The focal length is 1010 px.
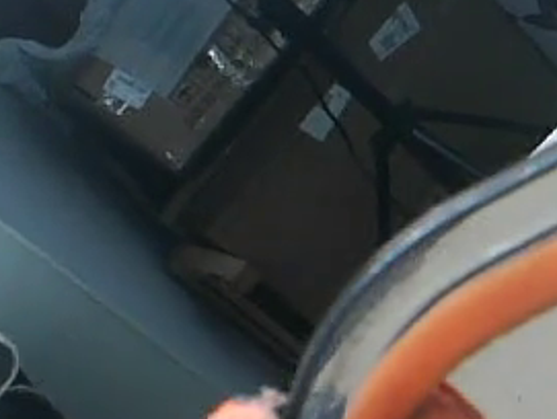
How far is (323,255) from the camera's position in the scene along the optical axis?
1.83 m

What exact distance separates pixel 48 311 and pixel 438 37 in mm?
944

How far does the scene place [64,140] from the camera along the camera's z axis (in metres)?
2.22

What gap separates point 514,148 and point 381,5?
1.278ft

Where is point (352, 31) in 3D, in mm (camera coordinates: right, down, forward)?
(147, -353, 1995)

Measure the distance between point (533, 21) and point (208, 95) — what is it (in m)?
0.65

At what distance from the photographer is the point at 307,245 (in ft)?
6.05

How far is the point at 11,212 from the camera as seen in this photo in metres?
1.58

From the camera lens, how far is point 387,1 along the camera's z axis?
200.1cm

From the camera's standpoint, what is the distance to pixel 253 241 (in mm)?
1875

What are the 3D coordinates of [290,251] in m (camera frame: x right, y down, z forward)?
(0.023, 0.077, 1.849)

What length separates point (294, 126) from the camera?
1895mm

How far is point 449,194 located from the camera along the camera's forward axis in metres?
1.70

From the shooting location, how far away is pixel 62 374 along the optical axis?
155.7 centimetres

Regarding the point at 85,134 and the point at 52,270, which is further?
the point at 85,134

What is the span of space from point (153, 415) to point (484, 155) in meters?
0.80

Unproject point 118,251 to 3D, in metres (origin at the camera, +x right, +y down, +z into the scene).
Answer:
(-0.293, 0.077, 1.884)

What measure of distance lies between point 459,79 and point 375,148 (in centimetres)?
39.9

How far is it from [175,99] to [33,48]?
1.047 feet

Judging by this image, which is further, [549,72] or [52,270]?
[549,72]

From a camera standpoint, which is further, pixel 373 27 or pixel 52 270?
pixel 373 27
